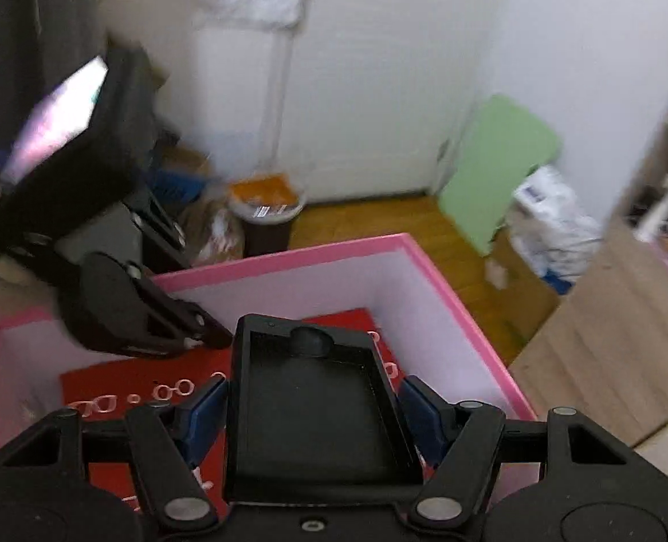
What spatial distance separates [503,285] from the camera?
1369 mm

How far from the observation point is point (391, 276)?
311 mm

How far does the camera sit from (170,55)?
97.8 centimetres

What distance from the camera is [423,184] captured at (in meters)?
1.75

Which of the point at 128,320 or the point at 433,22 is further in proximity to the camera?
the point at 433,22

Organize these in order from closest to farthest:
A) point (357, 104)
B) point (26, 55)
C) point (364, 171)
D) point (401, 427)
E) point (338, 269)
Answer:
point (401, 427) < point (338, 269) < point (26, 55) < point (357, 104) < point (364, 171)

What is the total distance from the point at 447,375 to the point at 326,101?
3.944 feet

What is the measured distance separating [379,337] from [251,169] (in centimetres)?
113.8

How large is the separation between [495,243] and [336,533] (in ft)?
4.82

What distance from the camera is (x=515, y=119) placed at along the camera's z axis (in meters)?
1.38

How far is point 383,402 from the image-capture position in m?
0.12

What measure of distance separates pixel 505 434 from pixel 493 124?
5.292 feet

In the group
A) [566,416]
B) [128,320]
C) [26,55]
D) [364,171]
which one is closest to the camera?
[566,416]

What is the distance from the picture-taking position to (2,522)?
0.04 meters

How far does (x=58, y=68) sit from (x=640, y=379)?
1.41 metres

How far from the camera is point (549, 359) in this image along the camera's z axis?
1.10 metres

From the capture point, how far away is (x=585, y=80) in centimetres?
109.2

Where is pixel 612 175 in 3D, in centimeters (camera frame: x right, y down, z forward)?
(86.4, -30.5, 110.1)

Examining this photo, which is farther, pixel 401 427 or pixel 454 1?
pixel 454 1

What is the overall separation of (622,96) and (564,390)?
2.906 feet

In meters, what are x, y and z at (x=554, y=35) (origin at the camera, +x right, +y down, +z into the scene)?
(0.741, -0.794, 1.133)

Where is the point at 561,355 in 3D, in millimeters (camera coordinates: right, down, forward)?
(635, 226, 1057)

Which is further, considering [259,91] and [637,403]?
[259,91]
